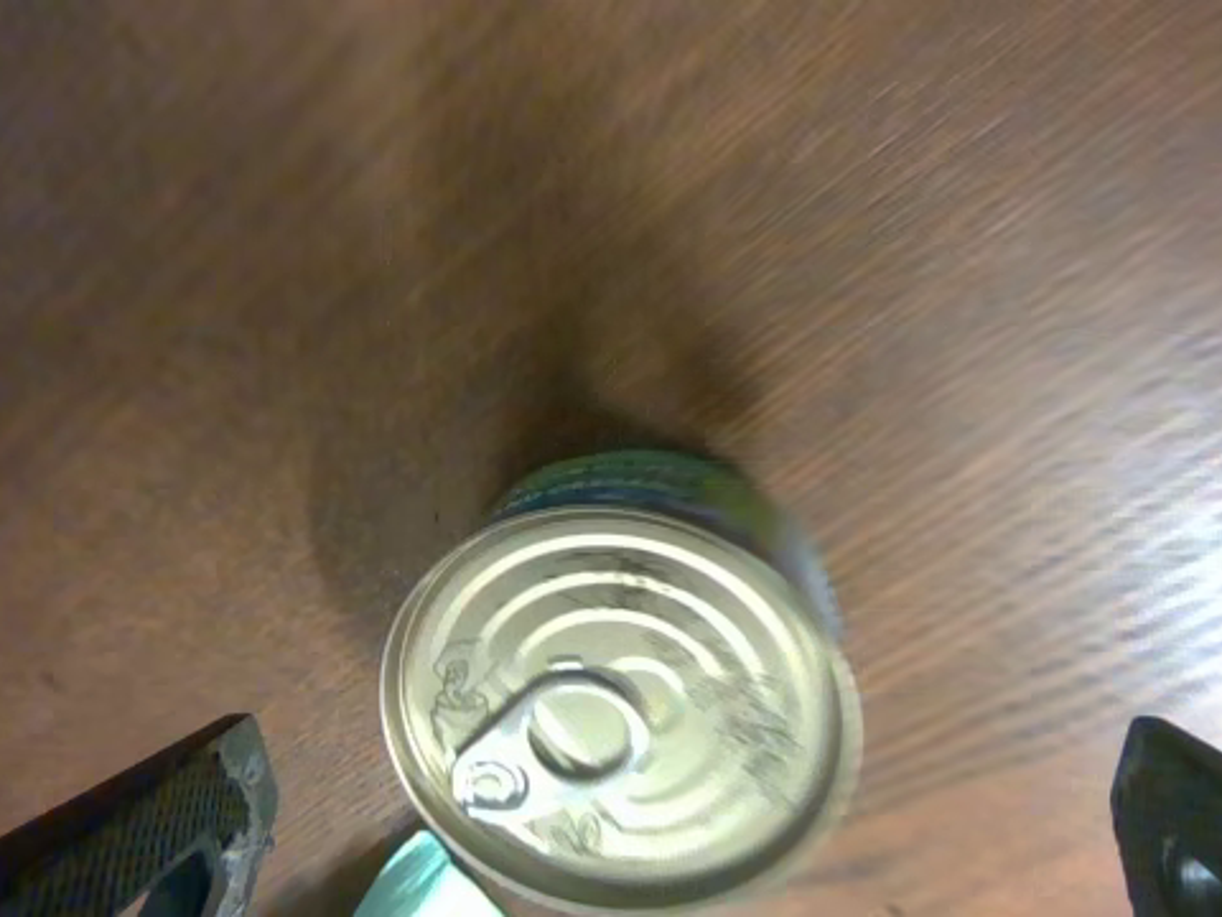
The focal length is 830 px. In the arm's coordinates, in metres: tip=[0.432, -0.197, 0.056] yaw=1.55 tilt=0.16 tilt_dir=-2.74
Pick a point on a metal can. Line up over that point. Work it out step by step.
Metal can: pixel (622, 729)
Going straight down, the gripper lands at: (712, 628)
Gap right in the picture ≈ -0.015 m
Gap up in the picture ≈ -0.018 m
Picture right, in the arm's axes = (cos(yaw), sin(yaw)) = (cos(1.55), sin(1.55)) = (0.021, 1.000)
Picture up, in the arm's axes = (-sin(yaw), cos(yaw)) = (-1.000, 0.021)
Move = gap right × picture right + gap up × picture up = -0.015 × (0.021, 1.000) + (-0.018) × (-1.000, 0.021) = (0.018, -0.015) m
Target = tip + move = (0.432, -0.197) + (0.018, -0.015) = (0.450, -0.212) m
Length of the move = √(0.018² + (-0.015)²) = 0.023 m
Lined up before moving (within 0.02 m)? 0.023 ≥ 0.02, so no
